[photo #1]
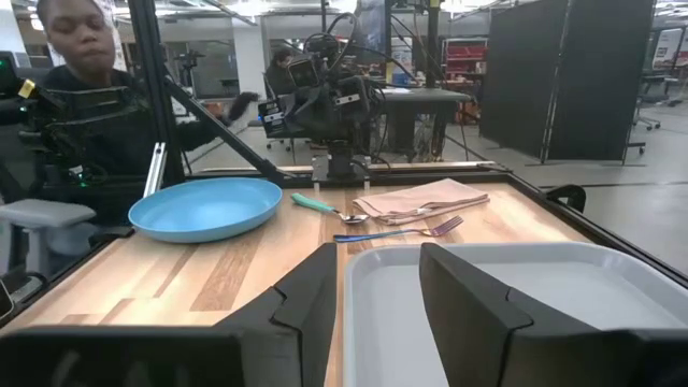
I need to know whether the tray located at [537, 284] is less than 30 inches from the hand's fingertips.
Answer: yep
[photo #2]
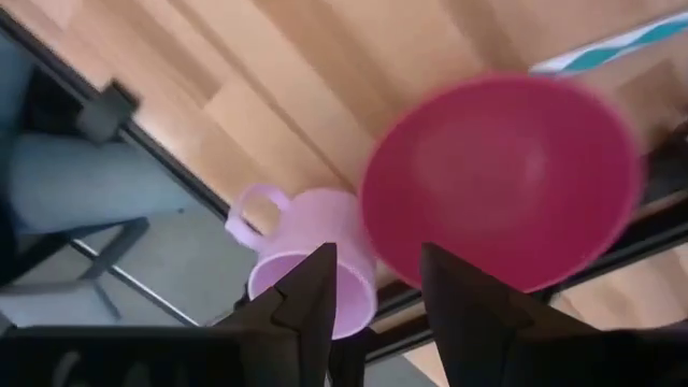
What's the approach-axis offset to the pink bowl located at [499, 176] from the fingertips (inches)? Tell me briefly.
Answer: I'd say 5.8 inches.
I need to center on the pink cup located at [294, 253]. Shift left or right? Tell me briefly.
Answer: I'm going with left.
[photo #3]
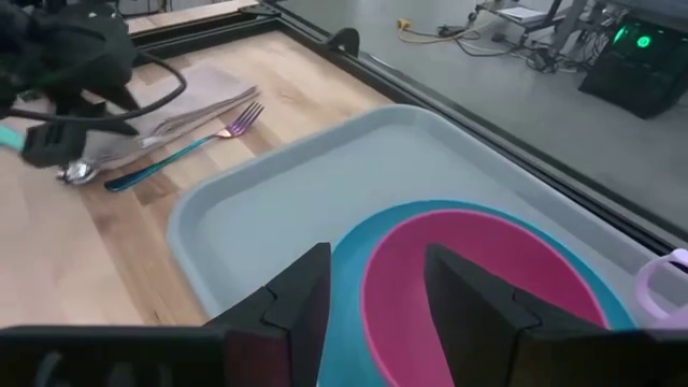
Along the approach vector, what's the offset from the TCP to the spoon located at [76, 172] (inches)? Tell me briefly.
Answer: It's 9.8 inches.
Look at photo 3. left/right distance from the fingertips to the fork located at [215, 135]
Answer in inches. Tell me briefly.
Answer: Should be 6.9 inches left.
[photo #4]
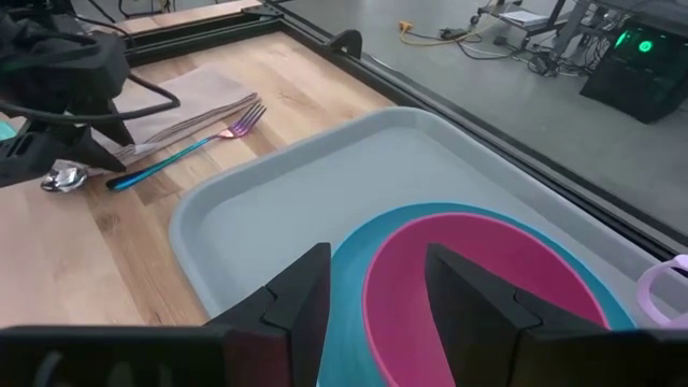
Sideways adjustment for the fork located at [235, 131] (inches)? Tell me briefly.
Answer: Roughly 6.0 inches left.
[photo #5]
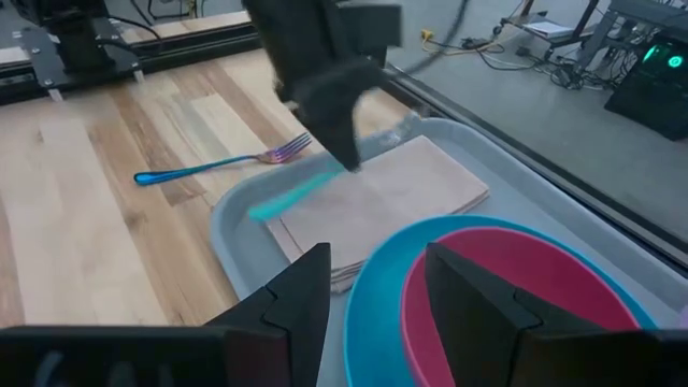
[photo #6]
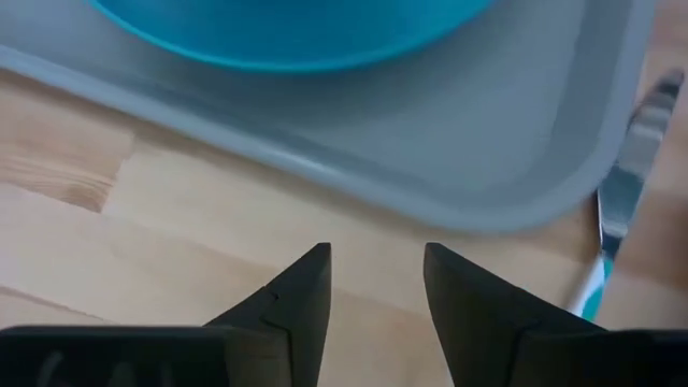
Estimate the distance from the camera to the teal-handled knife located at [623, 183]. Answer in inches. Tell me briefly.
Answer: The teal-handled knife located at [623, 183] sits about 6.3 inches away.
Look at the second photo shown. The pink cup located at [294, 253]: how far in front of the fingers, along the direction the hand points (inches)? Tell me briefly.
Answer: 3.7 inches more.
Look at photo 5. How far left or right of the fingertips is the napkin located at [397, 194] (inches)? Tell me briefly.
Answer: Roughly 1.8 inches right.
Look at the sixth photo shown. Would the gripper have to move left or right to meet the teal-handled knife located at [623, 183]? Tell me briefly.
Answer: Should be right.
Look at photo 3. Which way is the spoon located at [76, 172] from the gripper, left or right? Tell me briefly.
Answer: Left, judging by the image.
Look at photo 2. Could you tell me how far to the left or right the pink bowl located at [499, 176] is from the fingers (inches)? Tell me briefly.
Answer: Maybe 4.0 inches right.
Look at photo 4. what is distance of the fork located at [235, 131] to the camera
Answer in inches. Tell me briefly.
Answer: Roughly 17.6 inches from the viewpoint.
